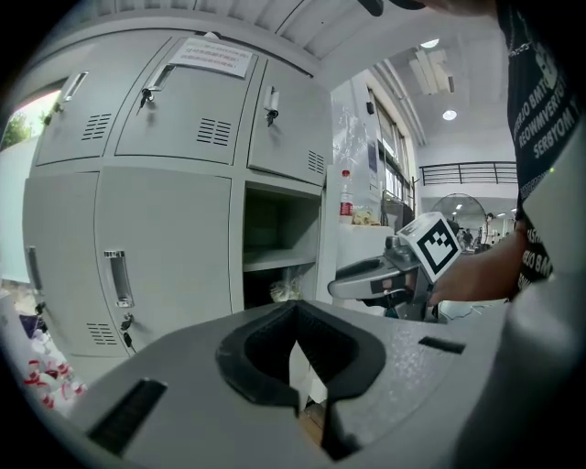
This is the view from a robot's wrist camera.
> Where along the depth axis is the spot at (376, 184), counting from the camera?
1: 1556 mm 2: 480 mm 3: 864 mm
1
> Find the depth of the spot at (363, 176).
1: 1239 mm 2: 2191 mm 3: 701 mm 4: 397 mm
3
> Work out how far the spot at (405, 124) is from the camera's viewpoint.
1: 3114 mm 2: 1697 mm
1
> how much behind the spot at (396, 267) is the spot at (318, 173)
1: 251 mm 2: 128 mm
1
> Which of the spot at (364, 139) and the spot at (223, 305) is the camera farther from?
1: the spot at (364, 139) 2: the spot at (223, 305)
1
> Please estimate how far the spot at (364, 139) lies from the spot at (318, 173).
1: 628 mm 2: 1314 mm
1
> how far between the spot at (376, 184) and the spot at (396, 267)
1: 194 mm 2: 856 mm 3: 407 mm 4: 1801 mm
4
